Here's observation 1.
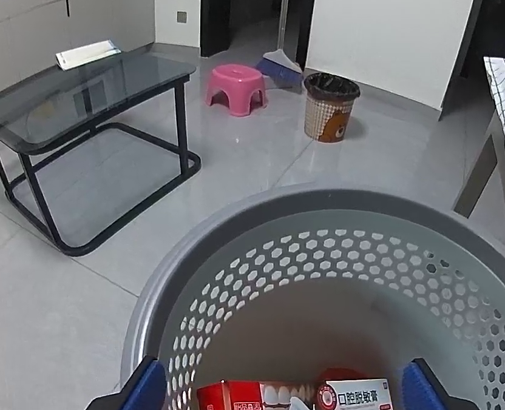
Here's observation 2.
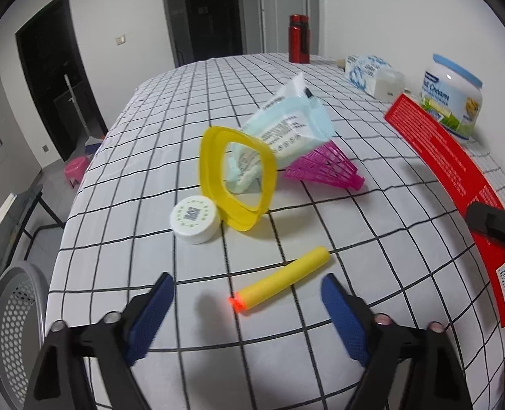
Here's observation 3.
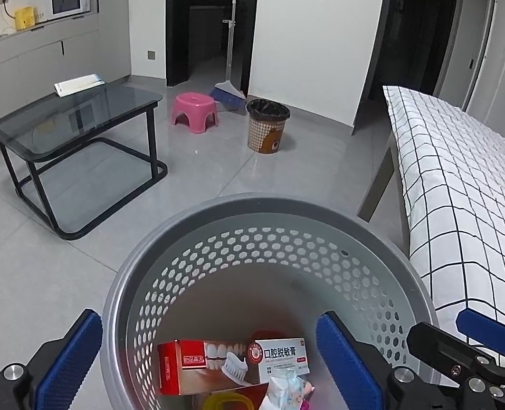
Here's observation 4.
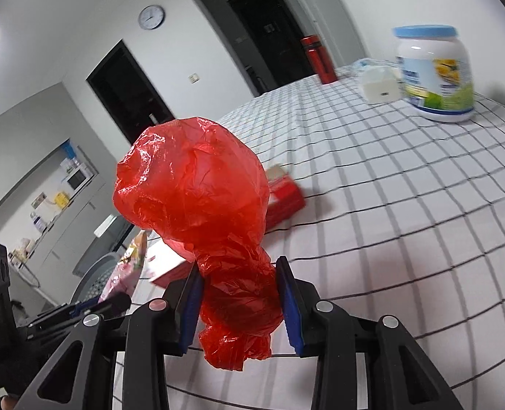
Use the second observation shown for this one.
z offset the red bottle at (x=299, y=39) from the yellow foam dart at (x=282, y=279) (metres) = 0.40
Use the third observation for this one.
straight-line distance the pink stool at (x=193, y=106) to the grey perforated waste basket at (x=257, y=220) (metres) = 1.65
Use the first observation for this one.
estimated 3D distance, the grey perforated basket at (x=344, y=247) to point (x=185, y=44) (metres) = 2.76
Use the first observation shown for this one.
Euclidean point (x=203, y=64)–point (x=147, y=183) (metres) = 1.40
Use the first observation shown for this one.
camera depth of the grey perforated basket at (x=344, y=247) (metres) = 0.28
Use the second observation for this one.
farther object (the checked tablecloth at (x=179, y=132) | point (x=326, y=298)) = checked tablecloth at (x=179, y=132)
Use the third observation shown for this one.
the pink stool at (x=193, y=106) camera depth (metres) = 1.76
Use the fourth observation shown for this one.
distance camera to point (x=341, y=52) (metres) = 1.50
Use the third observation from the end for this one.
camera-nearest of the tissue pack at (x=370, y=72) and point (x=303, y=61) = tissue pack at (x=370, y=72)
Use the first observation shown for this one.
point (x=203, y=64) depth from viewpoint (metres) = 2.48
